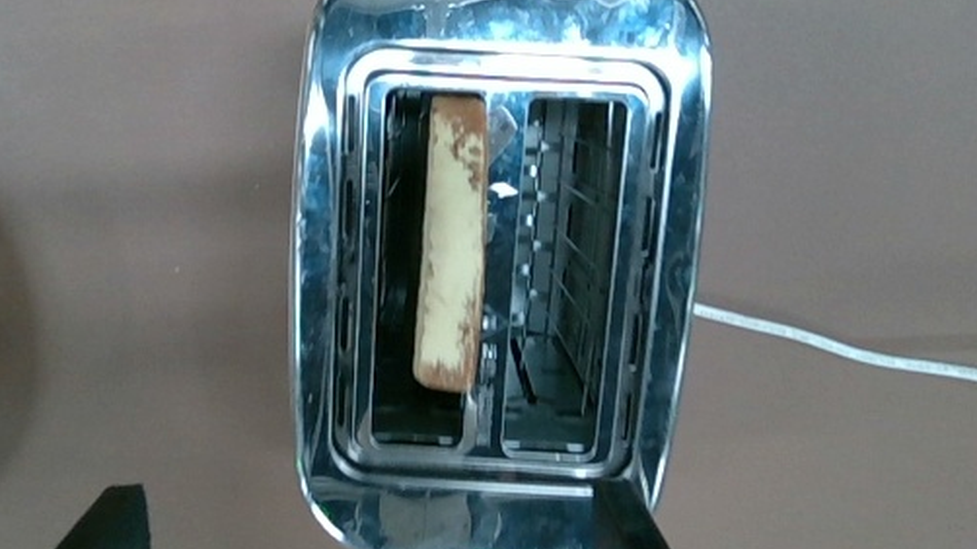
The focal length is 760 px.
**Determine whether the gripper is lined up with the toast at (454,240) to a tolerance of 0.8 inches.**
No

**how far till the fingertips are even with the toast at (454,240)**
101 millimetres

